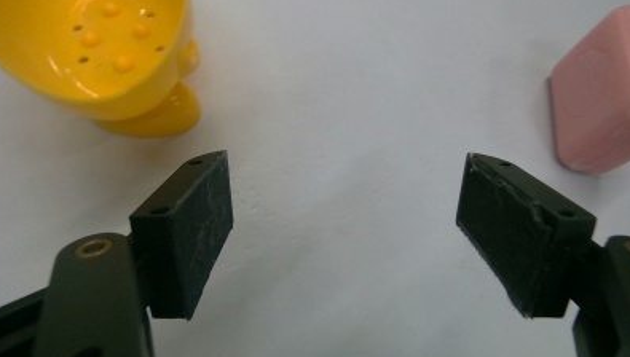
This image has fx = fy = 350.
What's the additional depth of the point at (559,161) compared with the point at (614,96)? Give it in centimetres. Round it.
3
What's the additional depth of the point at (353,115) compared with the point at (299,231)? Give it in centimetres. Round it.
3
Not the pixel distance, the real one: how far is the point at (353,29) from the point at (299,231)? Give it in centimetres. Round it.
14
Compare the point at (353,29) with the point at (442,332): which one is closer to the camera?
point at (442,332)
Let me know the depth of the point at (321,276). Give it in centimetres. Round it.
14
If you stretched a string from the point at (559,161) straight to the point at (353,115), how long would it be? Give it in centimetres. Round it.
12
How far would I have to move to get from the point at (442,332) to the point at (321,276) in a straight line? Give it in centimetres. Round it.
5
